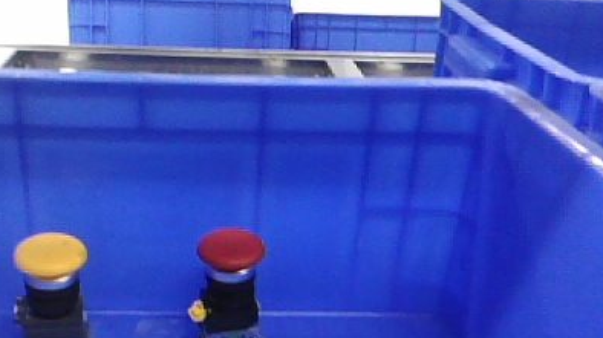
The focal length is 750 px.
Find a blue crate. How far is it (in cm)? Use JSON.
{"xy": [493, 323], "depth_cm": 40.6}
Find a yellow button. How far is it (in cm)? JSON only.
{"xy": [48, 254], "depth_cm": 39.0}
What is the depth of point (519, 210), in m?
0.38
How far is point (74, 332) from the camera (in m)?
0.41
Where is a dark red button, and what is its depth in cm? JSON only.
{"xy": [231, 250], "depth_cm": 40.7}
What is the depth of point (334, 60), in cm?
93.0
